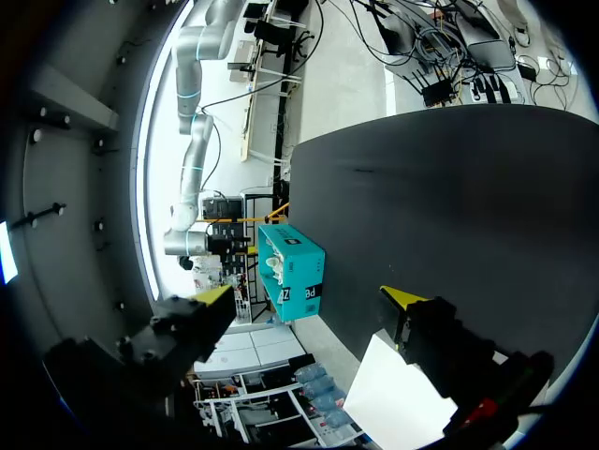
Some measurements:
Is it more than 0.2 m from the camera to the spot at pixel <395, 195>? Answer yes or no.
Yes
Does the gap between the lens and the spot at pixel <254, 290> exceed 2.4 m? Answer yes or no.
Yes
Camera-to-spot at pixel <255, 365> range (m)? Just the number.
2.3
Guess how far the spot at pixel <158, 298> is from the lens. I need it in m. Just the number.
2.8
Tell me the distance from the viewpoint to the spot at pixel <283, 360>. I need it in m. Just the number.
2.5
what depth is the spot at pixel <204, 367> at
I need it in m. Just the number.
2.1
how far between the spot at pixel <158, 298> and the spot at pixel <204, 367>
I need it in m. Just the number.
1.6
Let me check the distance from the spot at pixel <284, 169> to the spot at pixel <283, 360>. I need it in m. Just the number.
3.2
